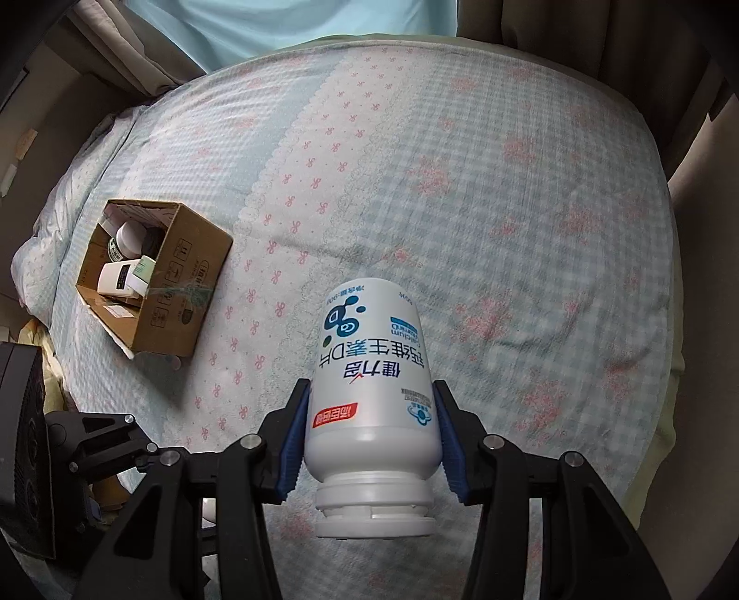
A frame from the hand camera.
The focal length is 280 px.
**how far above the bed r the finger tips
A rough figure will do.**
I'd estimate 12 centimeters.

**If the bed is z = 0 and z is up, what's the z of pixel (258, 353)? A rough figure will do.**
It's 0 centimeters up.

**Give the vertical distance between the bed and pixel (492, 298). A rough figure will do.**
Its height is 0 centimeters.

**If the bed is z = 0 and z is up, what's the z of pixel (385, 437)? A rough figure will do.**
Its height is 17 centimeters.

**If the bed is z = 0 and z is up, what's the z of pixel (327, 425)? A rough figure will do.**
It's 17 centimeters up.

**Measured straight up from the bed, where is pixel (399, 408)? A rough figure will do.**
Its height is 16 centimeters.

